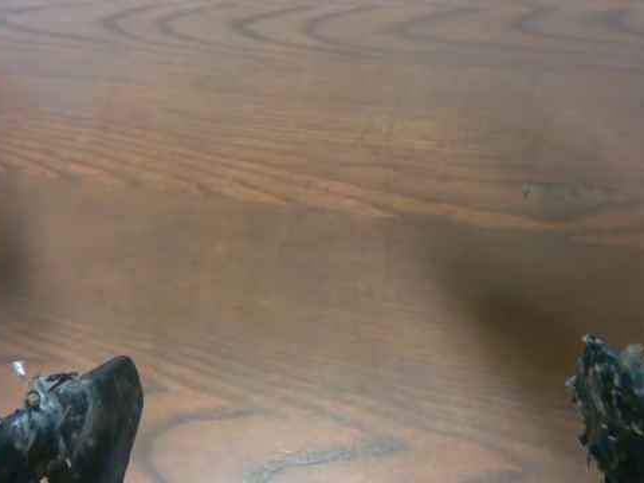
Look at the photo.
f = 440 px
I need to know if pixel (334, 376) is closer than 20 cm to the camera. nope
Distance between pixel (42, 136) and pixel (490, 370) please
Tell me briefly. The distance is about 53.4 cm.
Could you estimate how far pixel (87, 82) is from the camera? Tell me briefly. 54.4 cm from the camera.
